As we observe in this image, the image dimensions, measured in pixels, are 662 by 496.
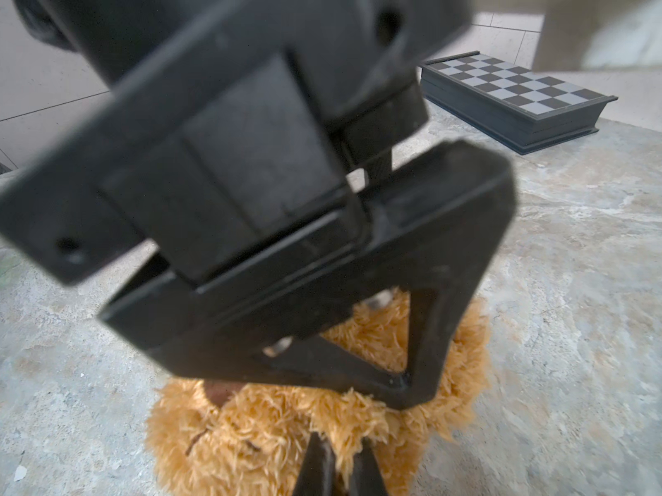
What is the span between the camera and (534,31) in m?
0.46

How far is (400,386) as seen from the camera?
82mm

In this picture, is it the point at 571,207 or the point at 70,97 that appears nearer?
the point at 571,207

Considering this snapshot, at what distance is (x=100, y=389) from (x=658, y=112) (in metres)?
0.69

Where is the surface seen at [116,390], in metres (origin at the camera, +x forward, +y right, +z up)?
(0.189, -0.149, -0.093)

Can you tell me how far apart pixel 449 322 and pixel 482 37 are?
62.5cm

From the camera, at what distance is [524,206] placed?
0.946ft

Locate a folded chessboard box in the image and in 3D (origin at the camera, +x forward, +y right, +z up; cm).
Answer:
(517, 98), at (37.1, 24.0, 17.8)

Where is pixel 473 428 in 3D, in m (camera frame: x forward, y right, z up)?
(0.157, 0.084, -0.099)

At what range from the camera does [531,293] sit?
0.711 ft

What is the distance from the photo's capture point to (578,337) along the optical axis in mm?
190

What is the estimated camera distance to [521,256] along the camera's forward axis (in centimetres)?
24.4

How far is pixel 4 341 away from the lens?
22.4 cm

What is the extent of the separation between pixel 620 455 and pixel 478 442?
7.4 centimetres

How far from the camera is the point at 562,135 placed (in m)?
0.36

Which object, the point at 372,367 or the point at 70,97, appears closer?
the point at 372,367

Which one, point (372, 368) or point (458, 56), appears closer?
point (372, 368)

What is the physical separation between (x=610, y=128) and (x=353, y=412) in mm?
515
